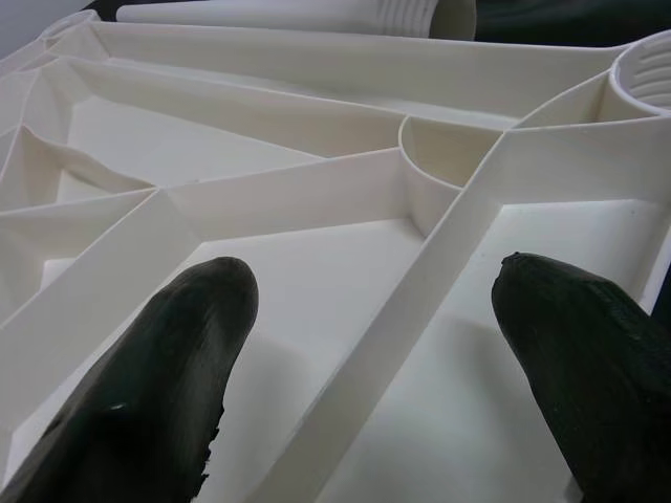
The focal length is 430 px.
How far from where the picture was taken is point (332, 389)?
0.356 feet

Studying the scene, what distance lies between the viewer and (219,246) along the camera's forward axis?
0.19 meters

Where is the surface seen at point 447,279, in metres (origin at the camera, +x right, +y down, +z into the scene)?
(0.033, 0.009, 0.131)

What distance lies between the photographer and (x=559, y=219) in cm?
13.8

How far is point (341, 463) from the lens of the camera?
0.11 meters

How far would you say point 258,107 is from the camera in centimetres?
21.2

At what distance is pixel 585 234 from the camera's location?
0.431 feet

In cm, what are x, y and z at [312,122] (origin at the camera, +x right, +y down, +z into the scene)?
(-1.2, -5.9, 19.7)

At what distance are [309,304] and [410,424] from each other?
0.183 feet

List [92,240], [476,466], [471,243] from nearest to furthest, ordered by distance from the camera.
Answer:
[476,466] → [471,243] → [92,240]

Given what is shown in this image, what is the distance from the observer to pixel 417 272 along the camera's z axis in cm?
12.2

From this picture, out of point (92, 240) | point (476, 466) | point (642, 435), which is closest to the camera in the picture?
point (642, 435)

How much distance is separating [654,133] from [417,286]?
0.08m

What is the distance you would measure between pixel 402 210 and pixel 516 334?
81mm

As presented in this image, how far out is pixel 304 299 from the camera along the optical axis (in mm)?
154

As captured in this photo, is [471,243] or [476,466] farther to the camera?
[471,243]

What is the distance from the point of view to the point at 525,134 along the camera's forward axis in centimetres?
13.1

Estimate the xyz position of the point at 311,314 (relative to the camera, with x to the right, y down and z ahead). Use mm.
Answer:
(-10, 22, 149)

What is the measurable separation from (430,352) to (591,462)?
58 millimetres

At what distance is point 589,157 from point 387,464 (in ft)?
0.35

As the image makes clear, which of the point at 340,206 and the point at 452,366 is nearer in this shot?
the point at 452,366

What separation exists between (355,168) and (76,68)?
0.27m
